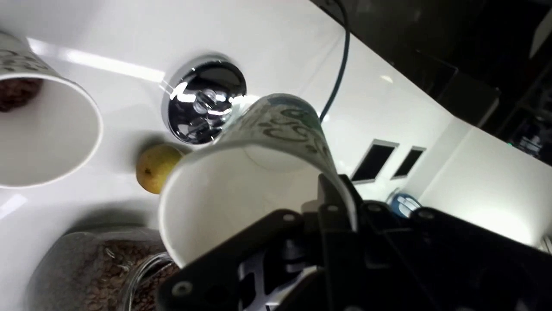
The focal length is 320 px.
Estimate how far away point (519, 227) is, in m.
1.360
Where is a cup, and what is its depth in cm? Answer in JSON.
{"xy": [246, 177], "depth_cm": 21.5}
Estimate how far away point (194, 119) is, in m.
0.436
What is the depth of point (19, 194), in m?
0.344
